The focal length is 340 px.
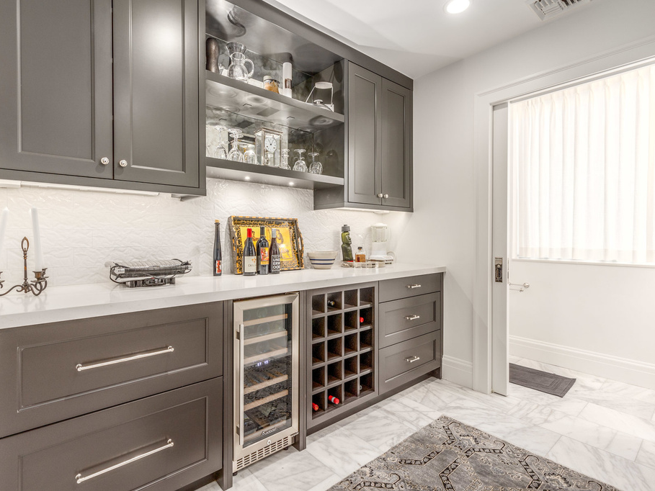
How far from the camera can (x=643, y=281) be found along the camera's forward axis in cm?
285

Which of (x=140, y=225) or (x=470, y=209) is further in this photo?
(x=470, y=209)

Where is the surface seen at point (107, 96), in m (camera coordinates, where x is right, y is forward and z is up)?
(-1.01, 1.50, 0.68)

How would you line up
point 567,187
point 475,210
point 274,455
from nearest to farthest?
point 274,455, point 475,210, point 567,187

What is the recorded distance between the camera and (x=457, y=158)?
113 inches

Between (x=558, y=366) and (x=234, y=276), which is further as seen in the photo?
(x=558, y=366)

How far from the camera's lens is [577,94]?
10.4 ft

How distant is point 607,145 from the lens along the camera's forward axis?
303 cm

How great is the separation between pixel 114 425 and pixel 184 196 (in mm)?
1219

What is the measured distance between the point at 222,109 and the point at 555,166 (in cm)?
313

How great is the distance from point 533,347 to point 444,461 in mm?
2168

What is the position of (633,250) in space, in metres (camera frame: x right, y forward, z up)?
(2.55, 2.89, -0.05)

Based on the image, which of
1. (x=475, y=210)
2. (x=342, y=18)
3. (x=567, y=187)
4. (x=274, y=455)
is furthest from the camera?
(x=567, y=187)

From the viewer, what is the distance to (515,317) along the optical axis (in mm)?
3593

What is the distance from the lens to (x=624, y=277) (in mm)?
2933

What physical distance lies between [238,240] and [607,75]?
2639mm

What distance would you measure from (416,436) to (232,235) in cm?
175

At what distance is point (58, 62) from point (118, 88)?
0.74 ft

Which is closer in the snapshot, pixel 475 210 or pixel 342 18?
pixel 342 18

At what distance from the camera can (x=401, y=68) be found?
298cm

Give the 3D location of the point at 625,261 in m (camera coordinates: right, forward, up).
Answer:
(2.54, 2.95, -0.14)

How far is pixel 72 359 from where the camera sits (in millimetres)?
1212

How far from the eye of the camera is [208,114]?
225cm
